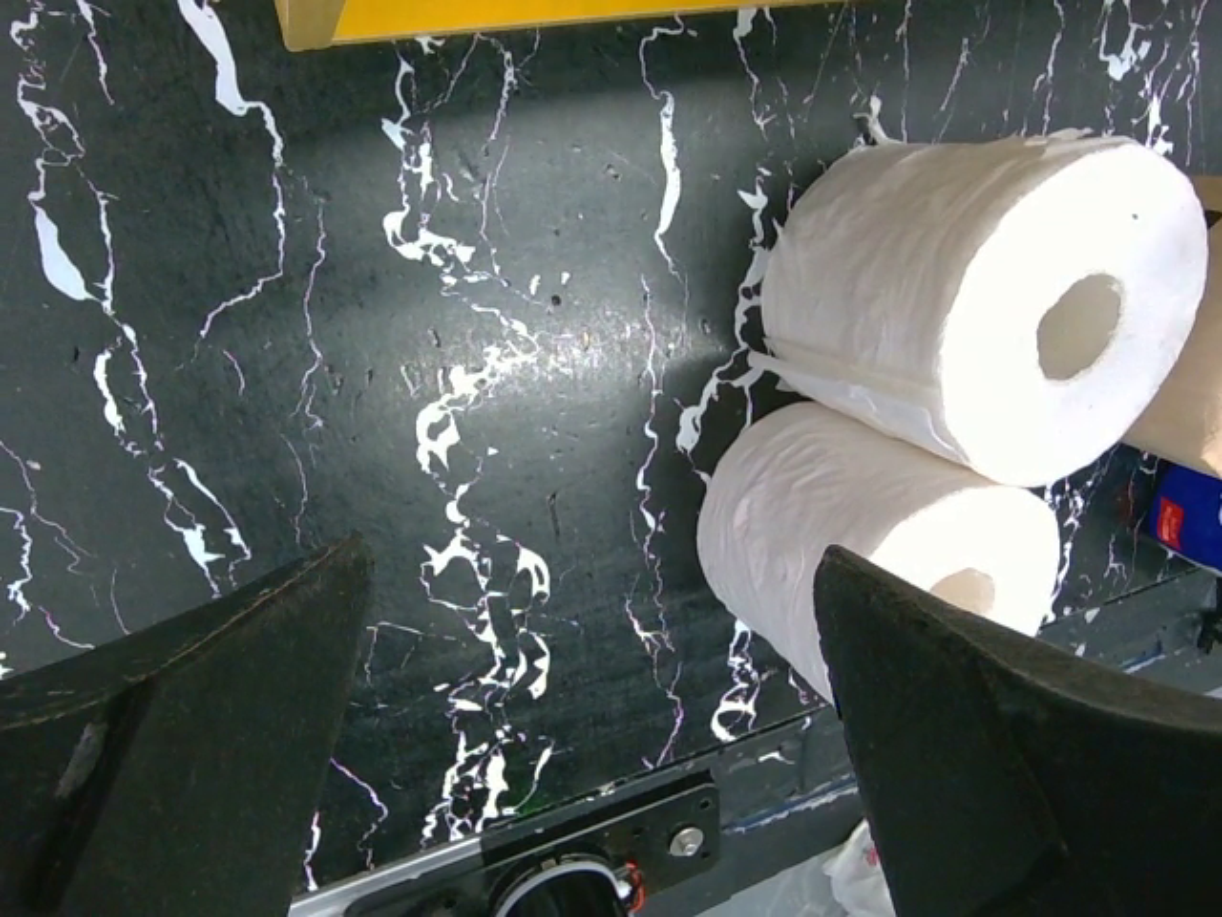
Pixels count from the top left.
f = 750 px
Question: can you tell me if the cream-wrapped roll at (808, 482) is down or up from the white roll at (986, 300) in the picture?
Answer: down

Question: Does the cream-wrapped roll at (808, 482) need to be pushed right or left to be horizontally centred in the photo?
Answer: left

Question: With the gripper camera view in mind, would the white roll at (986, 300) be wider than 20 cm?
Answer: No.

